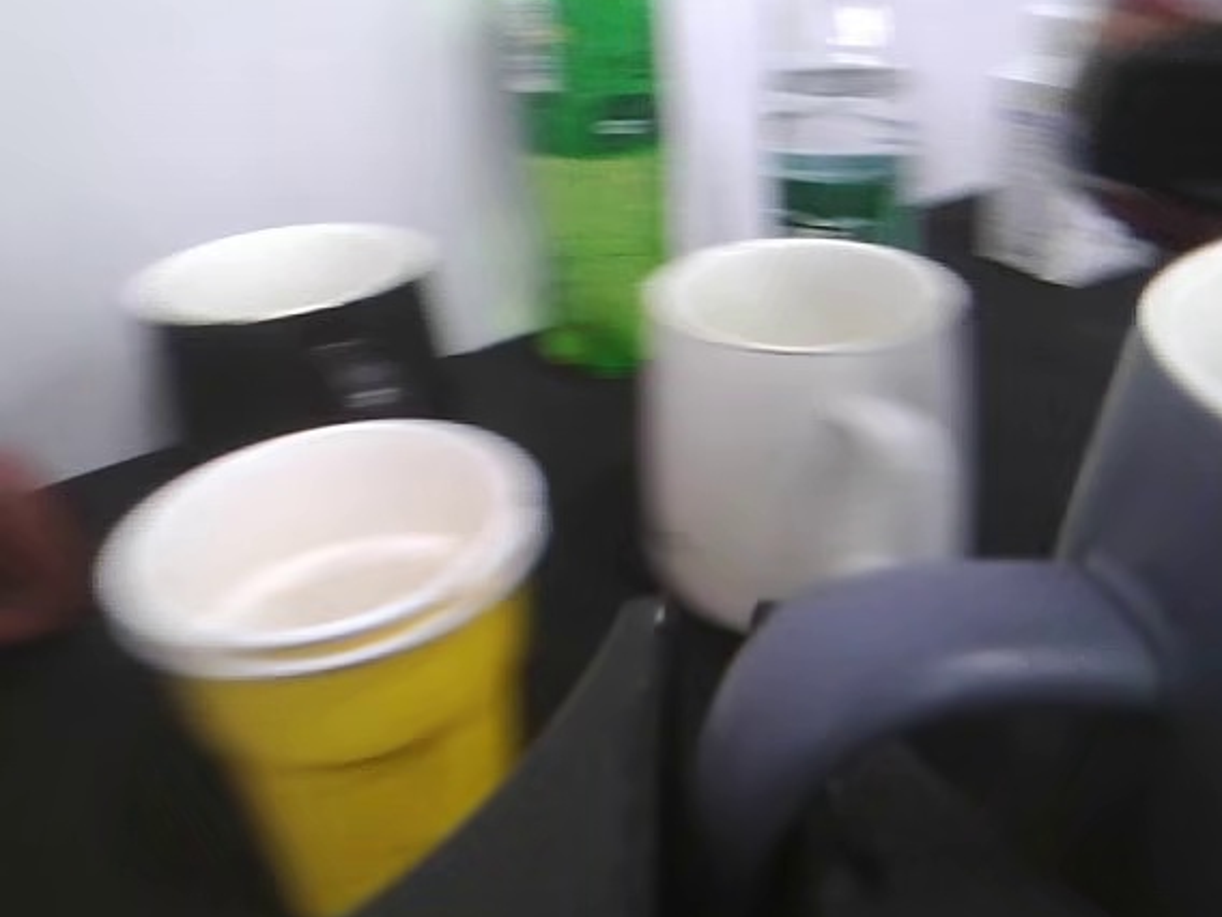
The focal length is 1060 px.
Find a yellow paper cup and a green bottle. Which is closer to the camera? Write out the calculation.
Yellow paper cup: at (345, 644), depth ≈ 17.3 cm
Green bottle: at (584, 125), depth ≈ 39.5 cm
Depths: 17.3 < 39.5
Closer: yellow paper cup
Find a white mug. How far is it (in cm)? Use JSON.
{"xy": [810, 418], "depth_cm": 25.7}
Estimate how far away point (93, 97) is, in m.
0.360
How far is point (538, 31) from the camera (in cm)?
38.2
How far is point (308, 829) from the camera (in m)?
0.200
